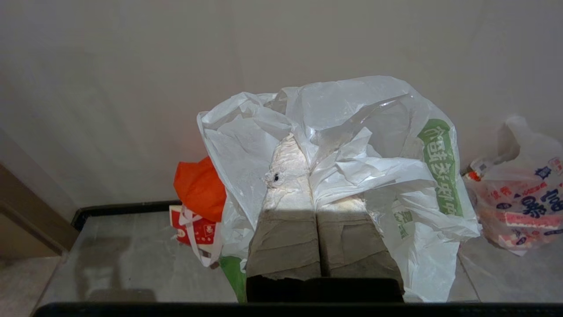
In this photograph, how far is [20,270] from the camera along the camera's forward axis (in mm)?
873

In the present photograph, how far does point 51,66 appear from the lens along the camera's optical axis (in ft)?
2.030

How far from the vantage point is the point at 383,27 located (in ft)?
1.934

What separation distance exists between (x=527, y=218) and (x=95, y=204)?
1.319m

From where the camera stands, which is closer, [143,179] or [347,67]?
[347,67]

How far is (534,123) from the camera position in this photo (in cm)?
80.0

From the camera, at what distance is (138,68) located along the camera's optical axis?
2.072 feet

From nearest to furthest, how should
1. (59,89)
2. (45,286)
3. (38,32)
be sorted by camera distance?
(38,32)
(59,89)
(45,286)

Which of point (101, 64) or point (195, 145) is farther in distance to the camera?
point (195, 145)

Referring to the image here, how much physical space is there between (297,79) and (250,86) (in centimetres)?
11.3

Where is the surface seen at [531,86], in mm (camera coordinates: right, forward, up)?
(628, 710, 186)

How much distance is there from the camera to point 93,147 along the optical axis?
792mm

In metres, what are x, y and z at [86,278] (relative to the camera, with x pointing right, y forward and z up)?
(-0.586, 0.847, -0.354)

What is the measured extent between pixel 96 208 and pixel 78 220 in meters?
0.064

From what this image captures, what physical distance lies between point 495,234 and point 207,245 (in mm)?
808

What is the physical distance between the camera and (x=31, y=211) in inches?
31.27

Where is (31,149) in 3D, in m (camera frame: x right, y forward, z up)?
(-0.687, 0.774, 0.028)

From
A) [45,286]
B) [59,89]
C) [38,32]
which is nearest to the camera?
[38,32]

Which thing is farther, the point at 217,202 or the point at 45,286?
the point at 45,286

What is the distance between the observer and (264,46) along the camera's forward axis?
1.998ft

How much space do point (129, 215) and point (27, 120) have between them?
0.418m

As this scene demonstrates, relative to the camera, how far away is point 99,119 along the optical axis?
28.55 inches

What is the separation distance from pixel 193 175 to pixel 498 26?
0.751 metres
